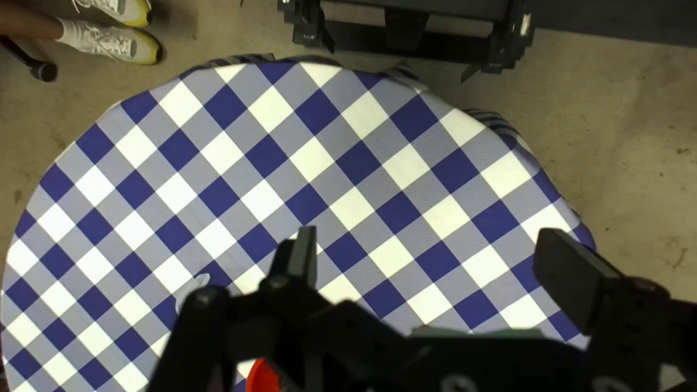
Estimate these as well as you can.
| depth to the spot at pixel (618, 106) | 43.3 inches. |
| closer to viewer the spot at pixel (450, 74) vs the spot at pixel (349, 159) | The spot at pixel (349, 159). |
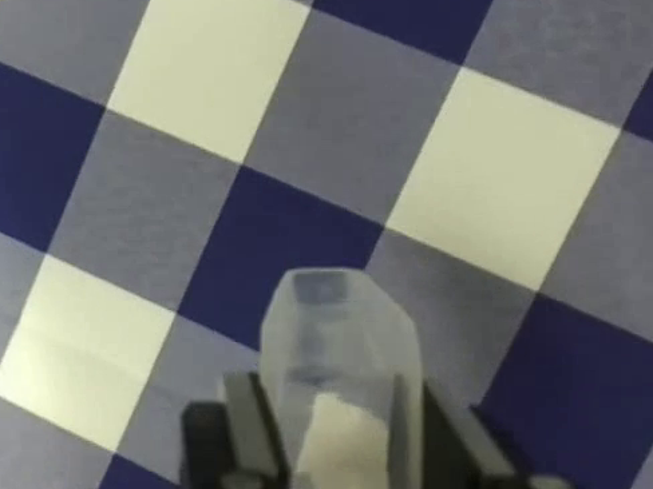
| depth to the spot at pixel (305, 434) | 6.1 inches. |
